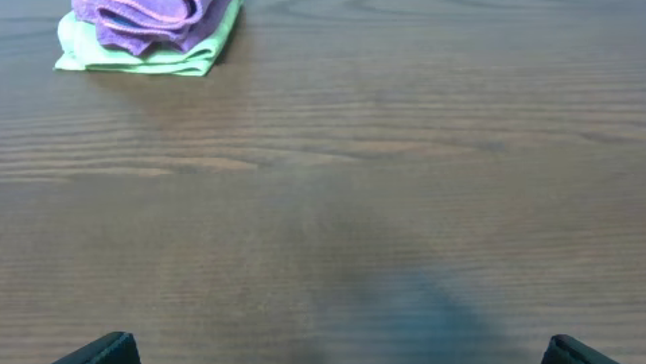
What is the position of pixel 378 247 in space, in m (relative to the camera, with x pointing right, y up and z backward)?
(0.034, -0.040, -0.264)

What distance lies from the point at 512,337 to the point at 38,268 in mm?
277

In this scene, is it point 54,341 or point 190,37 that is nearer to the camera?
point 54,341

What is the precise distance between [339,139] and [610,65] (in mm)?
260

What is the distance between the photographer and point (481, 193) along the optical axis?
0.290m

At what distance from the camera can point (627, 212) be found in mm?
272

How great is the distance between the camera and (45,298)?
0.824 ft

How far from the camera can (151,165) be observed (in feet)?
1.068

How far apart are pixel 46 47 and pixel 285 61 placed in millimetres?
255

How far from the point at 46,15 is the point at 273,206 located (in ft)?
1.367

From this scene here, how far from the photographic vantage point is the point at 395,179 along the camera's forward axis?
0.303 m

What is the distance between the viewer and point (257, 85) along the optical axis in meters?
0.391

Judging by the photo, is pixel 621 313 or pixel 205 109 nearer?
pixel 621 313

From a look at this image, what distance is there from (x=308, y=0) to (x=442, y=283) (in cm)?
37.9

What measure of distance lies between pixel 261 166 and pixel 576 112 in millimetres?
251

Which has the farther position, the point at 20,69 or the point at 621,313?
the point at 20,69

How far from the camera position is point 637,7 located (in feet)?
1.508

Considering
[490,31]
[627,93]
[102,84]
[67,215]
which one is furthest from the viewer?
[490,31]

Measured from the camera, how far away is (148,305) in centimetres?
24.5

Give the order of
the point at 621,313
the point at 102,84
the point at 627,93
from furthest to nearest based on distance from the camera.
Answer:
the point at 102,84
the point at 627,93
the point at 621,313

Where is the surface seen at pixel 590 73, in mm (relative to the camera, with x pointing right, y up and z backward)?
(235, 95, -380)

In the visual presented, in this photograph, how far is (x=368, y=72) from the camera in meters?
0.397

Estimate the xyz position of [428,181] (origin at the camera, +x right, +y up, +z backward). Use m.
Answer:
(0.073, 0.000, -0.300)
